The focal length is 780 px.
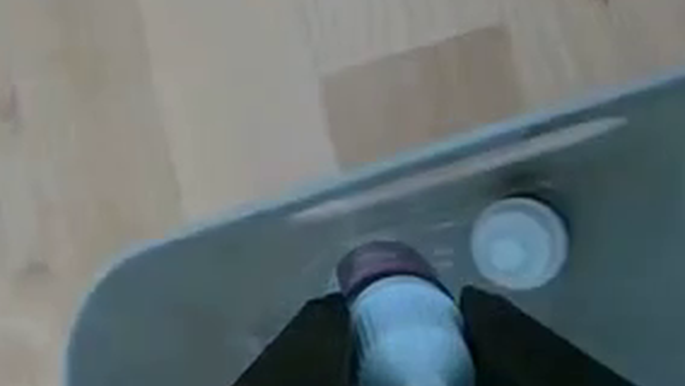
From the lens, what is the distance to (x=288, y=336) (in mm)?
91

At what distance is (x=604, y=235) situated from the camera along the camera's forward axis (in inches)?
6.51

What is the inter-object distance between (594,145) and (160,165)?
11.1cm

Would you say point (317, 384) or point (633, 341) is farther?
point (633, 341)

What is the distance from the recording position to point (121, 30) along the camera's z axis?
21.2 centimetres

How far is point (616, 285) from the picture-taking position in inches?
6.53

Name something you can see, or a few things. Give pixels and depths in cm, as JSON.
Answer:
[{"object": "small bottle", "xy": [406, 370], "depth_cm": 8.8}]

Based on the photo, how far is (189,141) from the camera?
0.676ft

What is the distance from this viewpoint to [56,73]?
8.61 inches

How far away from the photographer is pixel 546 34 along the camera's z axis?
17.8cm

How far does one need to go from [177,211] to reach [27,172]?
0.163 feet

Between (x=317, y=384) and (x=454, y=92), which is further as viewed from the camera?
(x=454, y=92)

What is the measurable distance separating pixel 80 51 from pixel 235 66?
4.8cm

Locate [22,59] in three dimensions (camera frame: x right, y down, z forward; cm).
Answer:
(-9.2, -3.9, 22.2)

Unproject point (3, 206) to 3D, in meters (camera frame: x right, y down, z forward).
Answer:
(-0.099, 0.004, 0.225)

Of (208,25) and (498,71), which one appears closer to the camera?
(498,71)

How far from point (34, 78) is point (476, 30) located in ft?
0.412

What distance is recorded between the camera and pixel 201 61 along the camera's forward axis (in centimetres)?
20.5
